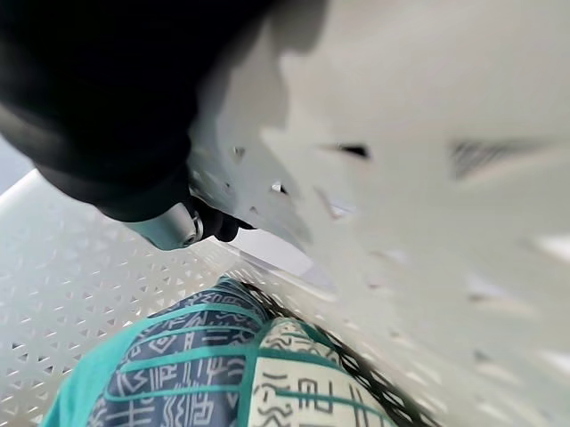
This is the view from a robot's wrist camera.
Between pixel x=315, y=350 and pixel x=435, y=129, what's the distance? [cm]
8.8
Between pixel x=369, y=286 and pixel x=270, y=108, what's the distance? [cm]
4.6
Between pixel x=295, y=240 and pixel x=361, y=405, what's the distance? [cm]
6.3
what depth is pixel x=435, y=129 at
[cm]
3.7
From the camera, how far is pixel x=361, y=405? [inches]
3.6
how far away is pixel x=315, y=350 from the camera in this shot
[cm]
10.3
